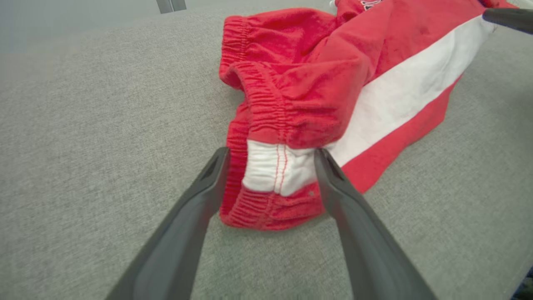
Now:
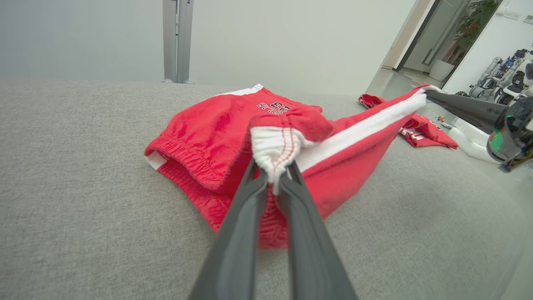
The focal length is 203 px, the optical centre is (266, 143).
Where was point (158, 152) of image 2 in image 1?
moved
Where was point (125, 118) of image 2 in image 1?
[133, 49]
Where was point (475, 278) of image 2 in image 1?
out of view
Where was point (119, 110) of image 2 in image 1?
[125, 44]
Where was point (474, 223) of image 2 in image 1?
out of view
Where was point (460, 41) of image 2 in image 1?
out of view
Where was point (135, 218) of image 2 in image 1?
[177, 135]
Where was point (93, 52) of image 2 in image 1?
[83, 12]
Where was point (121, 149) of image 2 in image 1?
[140, 77]
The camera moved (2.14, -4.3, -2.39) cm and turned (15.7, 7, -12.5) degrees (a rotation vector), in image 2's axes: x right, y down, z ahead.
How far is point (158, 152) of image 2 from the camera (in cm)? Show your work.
Match in image 1: it moved, so can't triangulate
Depth by eye ~ 20.0 cm
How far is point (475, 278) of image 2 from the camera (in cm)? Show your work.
Match in image 1: out of view, so can't triangulate
Depth by eye ~ 21.2 cm
